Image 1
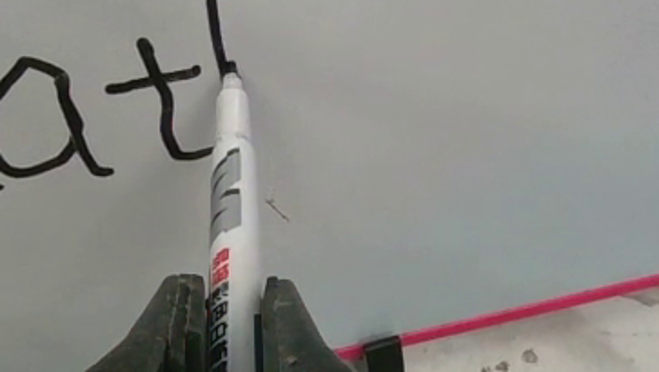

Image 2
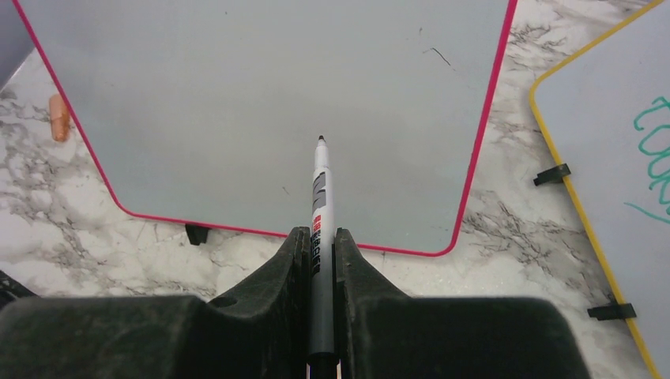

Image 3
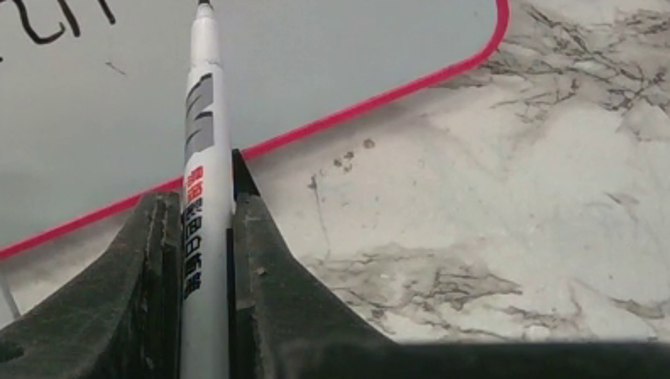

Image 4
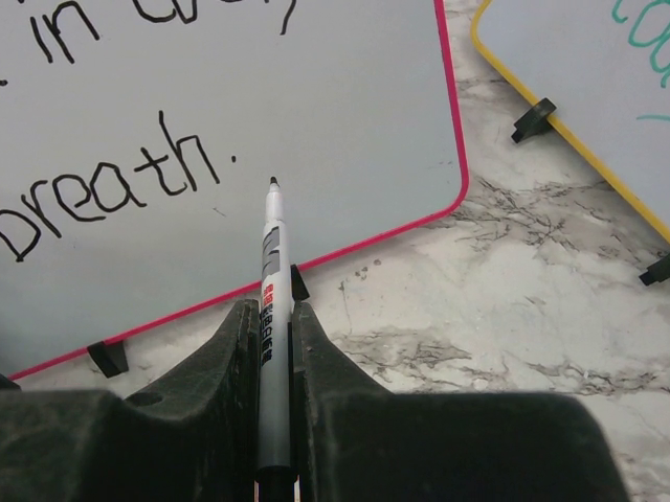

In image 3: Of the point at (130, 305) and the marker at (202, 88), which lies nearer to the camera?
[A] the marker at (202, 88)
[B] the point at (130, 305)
[B] the point at (130, 305)
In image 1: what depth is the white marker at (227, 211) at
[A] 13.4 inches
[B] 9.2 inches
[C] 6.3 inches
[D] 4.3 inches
[C] 6.3 inches
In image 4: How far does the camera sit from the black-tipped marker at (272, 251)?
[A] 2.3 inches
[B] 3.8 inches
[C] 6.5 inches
[C] 6.5 inches
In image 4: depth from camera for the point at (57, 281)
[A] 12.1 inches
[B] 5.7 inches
[A] 12.1 inches
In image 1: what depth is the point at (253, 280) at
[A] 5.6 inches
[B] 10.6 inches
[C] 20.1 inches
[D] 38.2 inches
[A] 5.6 inches
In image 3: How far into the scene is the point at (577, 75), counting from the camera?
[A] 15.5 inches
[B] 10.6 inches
[A] 15.5 inches
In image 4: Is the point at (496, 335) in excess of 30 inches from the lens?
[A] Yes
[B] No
[B] No
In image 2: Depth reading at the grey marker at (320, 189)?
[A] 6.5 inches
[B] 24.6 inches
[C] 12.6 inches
[A] 6.5 inches
